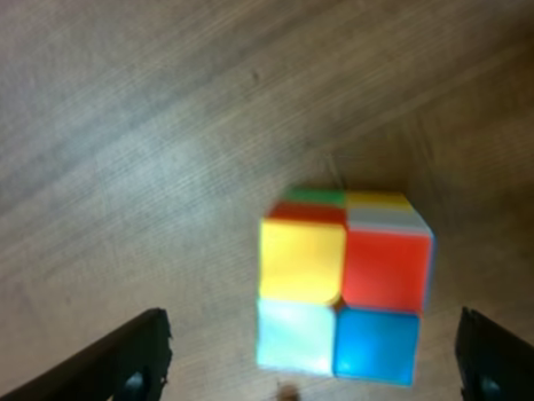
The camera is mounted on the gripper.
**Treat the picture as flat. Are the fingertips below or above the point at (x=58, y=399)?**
Above

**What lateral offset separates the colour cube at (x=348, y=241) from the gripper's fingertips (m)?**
Right: 0.011 meters

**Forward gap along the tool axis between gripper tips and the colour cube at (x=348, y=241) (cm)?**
2.1 centimeters

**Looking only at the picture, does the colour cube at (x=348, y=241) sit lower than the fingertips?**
No

